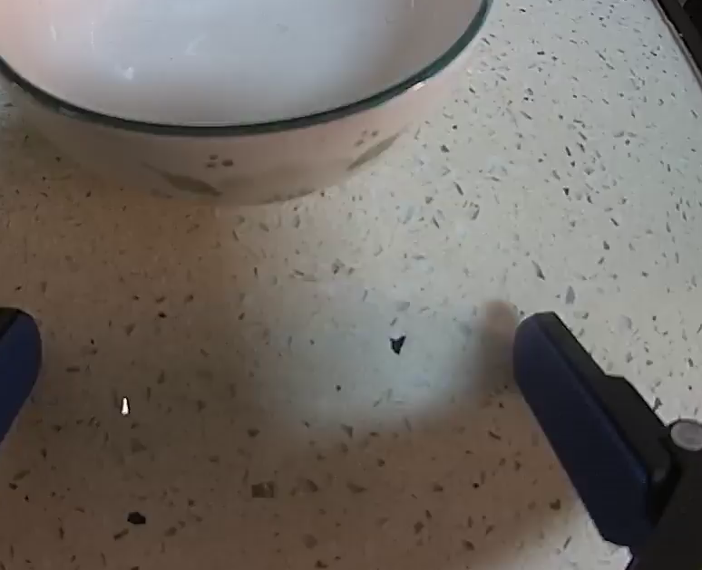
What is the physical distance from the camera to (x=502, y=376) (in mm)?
124

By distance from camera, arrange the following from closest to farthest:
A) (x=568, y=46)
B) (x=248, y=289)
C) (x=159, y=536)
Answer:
(x=159, y=536) < (x=248, y=289) < (x=568, y=46)

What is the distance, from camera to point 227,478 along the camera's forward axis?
108 millimetres

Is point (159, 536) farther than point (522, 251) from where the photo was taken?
No

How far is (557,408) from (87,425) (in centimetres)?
9.3

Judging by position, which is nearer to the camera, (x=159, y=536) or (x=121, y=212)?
(x=159, y=536)

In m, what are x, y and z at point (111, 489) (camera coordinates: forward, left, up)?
(0.102, 0.046, -0.044)

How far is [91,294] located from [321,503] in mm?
68

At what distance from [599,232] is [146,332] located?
11.7 centimetres

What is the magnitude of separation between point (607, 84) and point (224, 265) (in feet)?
0.453

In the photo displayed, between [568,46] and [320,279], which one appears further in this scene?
[568,46]

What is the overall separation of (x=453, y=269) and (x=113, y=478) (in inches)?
3.51

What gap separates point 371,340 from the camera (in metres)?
0.124

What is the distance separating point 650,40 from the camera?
0.181 m

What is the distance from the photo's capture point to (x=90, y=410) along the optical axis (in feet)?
0.354

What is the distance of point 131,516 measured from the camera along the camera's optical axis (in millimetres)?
102

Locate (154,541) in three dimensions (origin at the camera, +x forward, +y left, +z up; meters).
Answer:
(0.100, 0.037, -0.054)

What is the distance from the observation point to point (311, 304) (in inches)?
4.93

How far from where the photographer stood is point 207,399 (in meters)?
0.113

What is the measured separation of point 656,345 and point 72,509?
0.463ft

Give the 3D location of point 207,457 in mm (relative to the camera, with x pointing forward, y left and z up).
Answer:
(109, 28, -36)

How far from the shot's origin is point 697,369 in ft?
0.427

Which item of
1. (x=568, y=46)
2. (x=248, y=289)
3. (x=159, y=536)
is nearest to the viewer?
(x=159, y=536)
